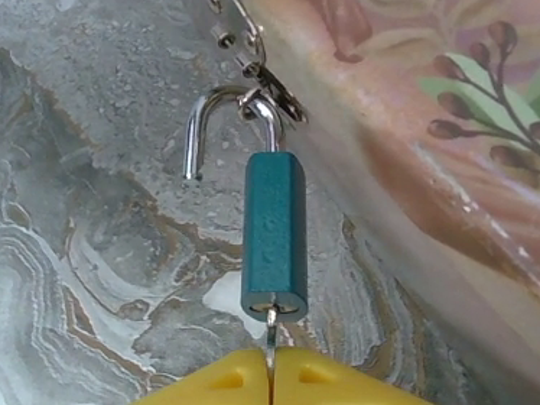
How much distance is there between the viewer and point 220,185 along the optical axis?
18.1 cm

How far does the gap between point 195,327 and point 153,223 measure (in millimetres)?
39

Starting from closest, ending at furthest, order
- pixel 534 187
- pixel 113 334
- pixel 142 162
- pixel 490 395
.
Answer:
pixel 534 187, pixel 490 395, pixel 113 334, pixel 142 162

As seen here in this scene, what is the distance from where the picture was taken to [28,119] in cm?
22.5

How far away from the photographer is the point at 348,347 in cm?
14.5

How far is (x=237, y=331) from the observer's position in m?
0.155

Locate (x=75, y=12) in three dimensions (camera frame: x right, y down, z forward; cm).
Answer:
(-9.0, -8.8, 25.3)

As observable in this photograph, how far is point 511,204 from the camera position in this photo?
6.1cm

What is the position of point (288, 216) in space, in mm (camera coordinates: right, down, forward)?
(3, 2, 91)

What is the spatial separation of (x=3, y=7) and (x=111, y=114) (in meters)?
0.115

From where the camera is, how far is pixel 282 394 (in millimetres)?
77

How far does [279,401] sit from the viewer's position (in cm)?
7.5

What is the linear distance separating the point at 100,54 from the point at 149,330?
0.126 m

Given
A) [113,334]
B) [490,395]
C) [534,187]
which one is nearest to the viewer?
[534,187]

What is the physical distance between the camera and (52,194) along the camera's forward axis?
20.1 centimetres

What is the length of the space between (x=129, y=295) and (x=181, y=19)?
0.118 meters

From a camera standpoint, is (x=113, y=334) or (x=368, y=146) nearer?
(x=368, y=146)

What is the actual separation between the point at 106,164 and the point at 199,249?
5.5 centimetres

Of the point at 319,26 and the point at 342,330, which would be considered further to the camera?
the point at 342,330

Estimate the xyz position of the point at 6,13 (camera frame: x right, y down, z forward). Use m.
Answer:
(-0.130, -0.093, 0.271)

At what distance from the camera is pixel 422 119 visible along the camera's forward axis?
0.230 ft

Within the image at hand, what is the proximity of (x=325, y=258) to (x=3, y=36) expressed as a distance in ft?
0.653
